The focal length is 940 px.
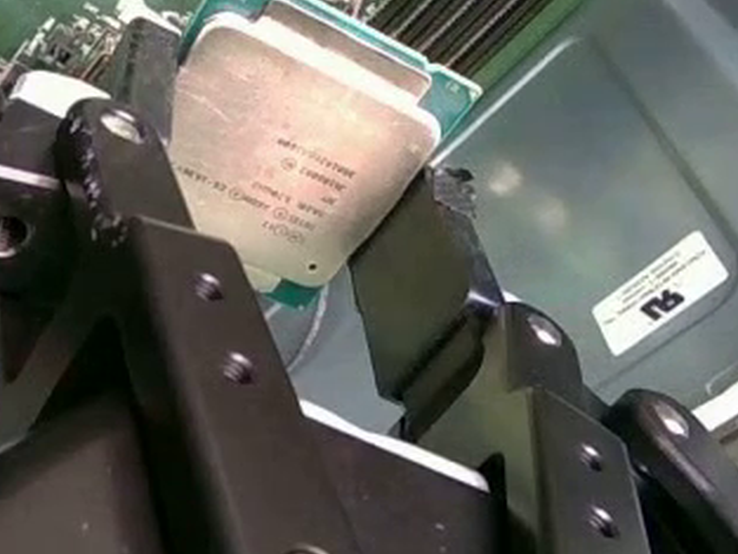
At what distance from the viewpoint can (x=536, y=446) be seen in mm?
97

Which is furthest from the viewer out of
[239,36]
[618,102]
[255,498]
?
[618,102]

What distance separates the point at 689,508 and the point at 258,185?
0.255 feet

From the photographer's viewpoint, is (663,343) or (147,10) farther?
(147,10)

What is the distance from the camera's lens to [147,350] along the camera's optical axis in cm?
7.9

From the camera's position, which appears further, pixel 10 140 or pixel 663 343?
pixel 663 343

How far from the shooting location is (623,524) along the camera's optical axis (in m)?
0.092

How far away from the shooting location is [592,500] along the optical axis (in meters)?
0.093

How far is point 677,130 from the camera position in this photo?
23.7 cm

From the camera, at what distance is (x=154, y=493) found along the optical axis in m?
0.072

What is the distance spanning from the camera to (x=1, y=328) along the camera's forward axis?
0.112 metres

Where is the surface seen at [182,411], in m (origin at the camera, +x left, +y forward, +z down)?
(0.015, 0.073, 0.010)

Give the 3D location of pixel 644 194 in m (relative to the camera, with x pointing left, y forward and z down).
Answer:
(-0.065, 0.236, -0.020)

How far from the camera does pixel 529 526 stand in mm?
88

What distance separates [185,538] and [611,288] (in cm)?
17.6

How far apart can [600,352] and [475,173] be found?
90 millimetres

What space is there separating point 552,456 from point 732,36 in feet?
0.590
